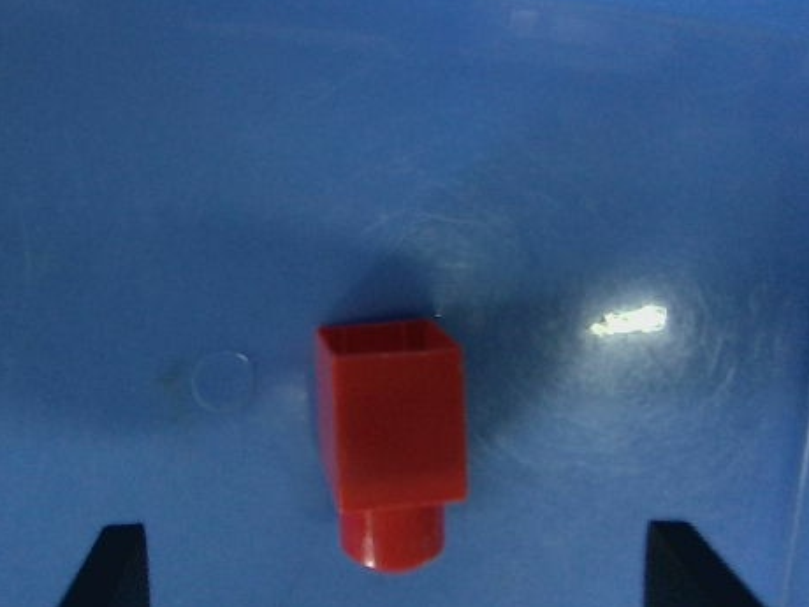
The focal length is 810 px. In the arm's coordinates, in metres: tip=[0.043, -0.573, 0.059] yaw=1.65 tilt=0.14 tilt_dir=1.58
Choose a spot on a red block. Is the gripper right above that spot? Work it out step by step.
Red block: pixel (389, 377)
Where the gripper would land: (372, 474)
Offset right in the picture ≈ 0.004 m
Offset up in the picture ≈ 0.023 m
Picture right, in the arm's axes = (cos(yaw), sin(yaw)) = (cos(1.65), sin(1.65)) = (-0.079, 0.997)
Picture up, in the arm's axes = (-sin(yaw), cos(yaw)) = (-0.997, -0.079)
Move = offset right × picture right + offset up × picture up = 0.004 × (-0.079, 0.997) + 0.023 × (-0.997, -0.079) = (-0.023, 0.002) m
Target = tip + move = (0.043, -0.573) + (-0.023, 0.002) = (0.020, -0.571) m
Length of the move = √((-0.023)² + 0.002²) = 0.023 m
Lined up (within 0.02 m)? 0.023 ≥ 0.02, so no
